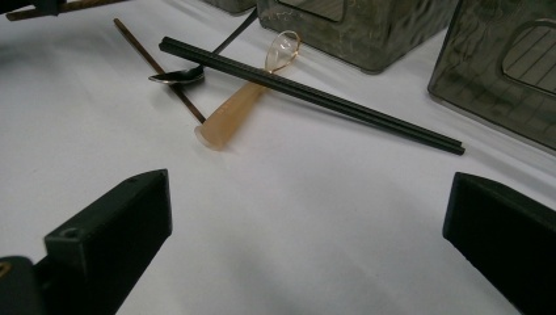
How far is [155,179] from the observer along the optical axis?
80mm

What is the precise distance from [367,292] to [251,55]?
21.4cm

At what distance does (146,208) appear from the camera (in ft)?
0.244

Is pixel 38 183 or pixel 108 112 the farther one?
pixel 108 112

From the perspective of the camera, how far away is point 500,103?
0.164 metres

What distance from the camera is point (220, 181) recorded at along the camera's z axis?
171mm

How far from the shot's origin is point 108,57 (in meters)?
0.293

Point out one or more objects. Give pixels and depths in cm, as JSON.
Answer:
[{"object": "amber plastic spoon", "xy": [239, 112], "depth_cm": 19.6}, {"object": "metal spoon", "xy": [177, 75], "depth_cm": 23.3}]

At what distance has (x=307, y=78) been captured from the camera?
22.8 centimetres

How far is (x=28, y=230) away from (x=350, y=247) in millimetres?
182

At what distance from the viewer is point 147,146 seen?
19.9 cm

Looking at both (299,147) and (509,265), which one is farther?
(299,147)

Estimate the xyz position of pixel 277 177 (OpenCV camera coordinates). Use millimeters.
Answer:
(0, 11, 168)

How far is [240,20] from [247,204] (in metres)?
0.235

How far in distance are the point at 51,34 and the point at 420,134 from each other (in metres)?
0.427

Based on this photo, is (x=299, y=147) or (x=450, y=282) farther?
(x=299, y=147)

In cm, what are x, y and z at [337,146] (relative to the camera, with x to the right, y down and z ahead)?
(3.8, -0.8, 17.8)

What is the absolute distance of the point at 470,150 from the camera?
165 mm
